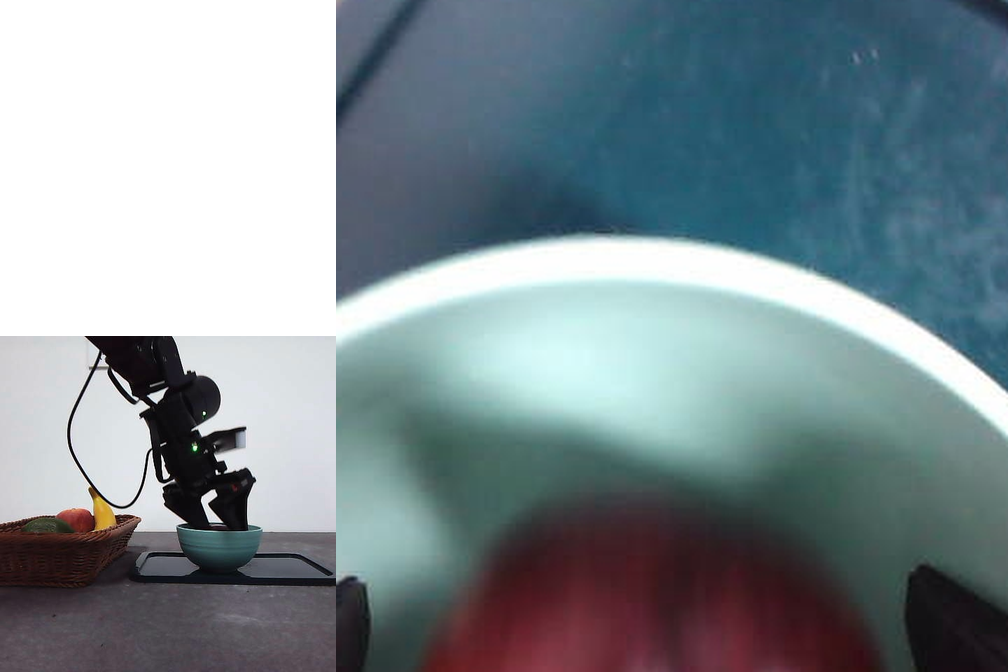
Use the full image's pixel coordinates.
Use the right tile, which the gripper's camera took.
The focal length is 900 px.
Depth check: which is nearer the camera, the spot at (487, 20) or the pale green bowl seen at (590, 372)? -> pale green bowl seen at (590, 372)
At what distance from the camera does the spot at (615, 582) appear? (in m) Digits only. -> 0.098
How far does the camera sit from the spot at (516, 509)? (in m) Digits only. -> 0.148
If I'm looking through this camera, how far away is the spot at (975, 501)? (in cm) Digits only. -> 11.2
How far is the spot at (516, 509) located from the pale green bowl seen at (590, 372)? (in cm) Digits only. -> 3.1
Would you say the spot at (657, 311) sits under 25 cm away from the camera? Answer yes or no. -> yes
